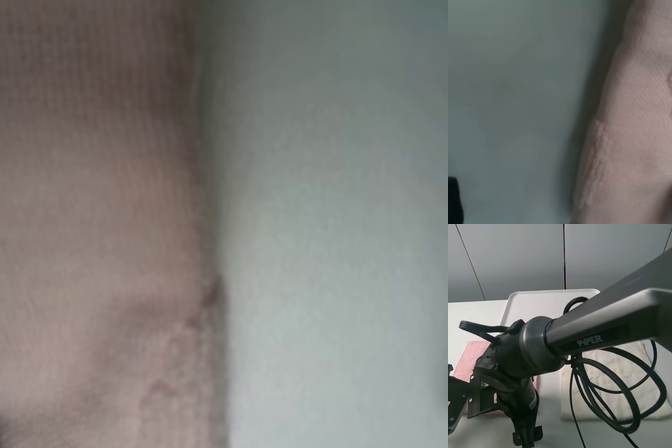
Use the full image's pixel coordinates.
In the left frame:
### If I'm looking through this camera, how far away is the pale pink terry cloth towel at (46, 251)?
0.107 m.

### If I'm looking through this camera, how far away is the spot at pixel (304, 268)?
0.116 m.

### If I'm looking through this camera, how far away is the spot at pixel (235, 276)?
0.115 m.

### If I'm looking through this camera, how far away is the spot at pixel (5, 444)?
0.126 m.

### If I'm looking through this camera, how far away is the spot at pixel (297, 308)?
0.120 m.

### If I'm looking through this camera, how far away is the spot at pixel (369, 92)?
0.101 m.

